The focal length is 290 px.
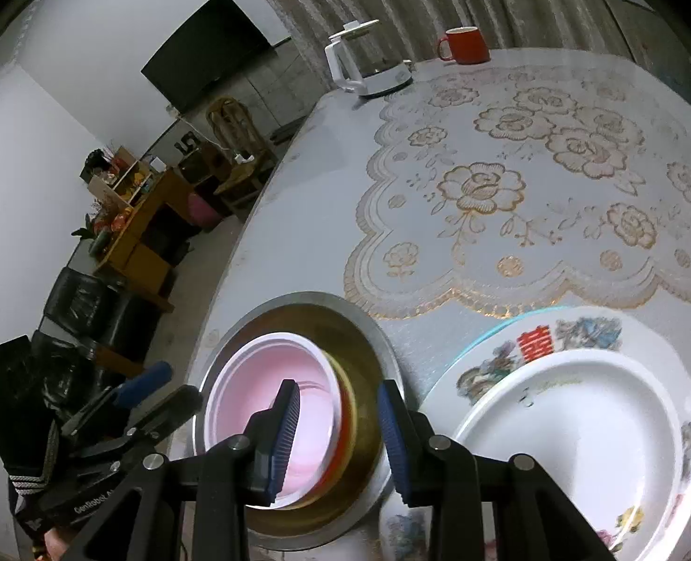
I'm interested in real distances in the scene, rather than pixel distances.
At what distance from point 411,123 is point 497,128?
14.1cm

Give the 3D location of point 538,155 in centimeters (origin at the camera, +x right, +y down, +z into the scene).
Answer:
(21.6, -14.7, 25.1)

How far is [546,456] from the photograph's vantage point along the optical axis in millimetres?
107

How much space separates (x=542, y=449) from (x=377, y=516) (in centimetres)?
11.4

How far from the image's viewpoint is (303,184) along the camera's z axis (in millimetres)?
427

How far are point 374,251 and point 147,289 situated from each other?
248.2cm

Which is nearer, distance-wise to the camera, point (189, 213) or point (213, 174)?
point (213, 174)

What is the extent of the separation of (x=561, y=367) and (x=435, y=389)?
7.2 centimetres

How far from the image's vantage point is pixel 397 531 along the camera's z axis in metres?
0.104

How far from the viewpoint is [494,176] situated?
0.859 feet

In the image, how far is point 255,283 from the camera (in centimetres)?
33.9

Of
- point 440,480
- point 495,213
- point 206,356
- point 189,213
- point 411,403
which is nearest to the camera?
point 440,480

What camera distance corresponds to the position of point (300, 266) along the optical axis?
1.038 feet

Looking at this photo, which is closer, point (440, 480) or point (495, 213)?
point (440, 480)

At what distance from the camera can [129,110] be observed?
1796 mm

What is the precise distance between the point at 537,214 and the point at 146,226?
2.807 m

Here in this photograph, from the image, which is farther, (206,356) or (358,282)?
(206,356)

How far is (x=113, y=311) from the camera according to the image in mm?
1900

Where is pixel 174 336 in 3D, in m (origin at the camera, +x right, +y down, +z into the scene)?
(-1.345, 0.413, 1.949)

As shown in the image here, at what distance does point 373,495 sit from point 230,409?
0.132m

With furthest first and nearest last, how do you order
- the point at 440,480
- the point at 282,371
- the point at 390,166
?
the point at 390,166 > the point at 282,371 > the point at 440,480

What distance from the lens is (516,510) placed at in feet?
0.144

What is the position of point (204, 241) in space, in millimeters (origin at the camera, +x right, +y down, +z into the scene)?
(-1370, -408, 2579)
